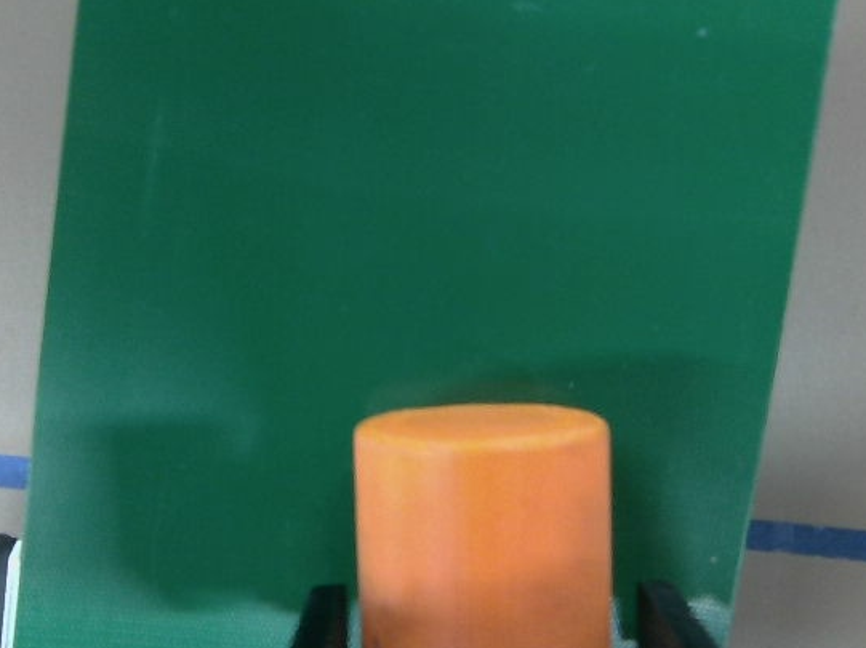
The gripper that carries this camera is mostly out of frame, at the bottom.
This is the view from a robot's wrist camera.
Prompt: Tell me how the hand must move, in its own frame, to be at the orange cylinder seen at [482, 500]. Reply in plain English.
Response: The move that takes the tool tip to the orange cylinder, in its own frame, is 0.4 centimetres left, 3.9 centimetres up and 3.7 centimetres back.

